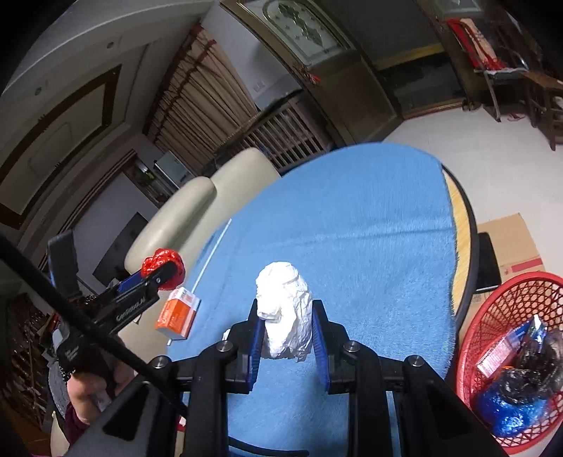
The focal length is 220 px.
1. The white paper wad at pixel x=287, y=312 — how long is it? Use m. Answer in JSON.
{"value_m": 0.052}
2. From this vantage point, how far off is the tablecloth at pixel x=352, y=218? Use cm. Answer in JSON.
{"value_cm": 42.6}
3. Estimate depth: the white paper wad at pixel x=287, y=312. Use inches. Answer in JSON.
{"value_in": 4.1}
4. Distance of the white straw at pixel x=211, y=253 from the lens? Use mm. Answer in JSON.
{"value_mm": 804}
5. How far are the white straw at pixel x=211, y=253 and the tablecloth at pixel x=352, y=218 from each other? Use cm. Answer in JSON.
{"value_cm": 57.0}
